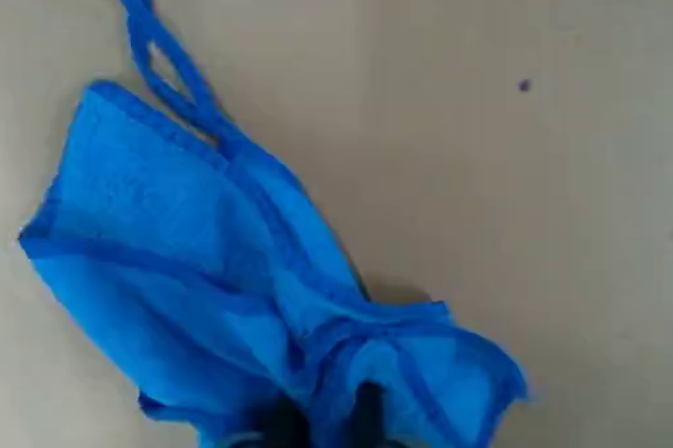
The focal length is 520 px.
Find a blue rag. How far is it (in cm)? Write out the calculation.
Position in the image: (180, 243)
Edges: (115, 362), (302, 190)
Apparent span = √((302 - 115)² + (362 - 190)²) = 254 px
Actual span ≈ 6.5 cm
Depth = focal length × actual span / apparent span = 520 × 6.5 / 254 = 13.3 cm
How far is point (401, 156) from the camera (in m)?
0.142
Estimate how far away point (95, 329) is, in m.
0.128
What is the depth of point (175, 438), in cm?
16.4
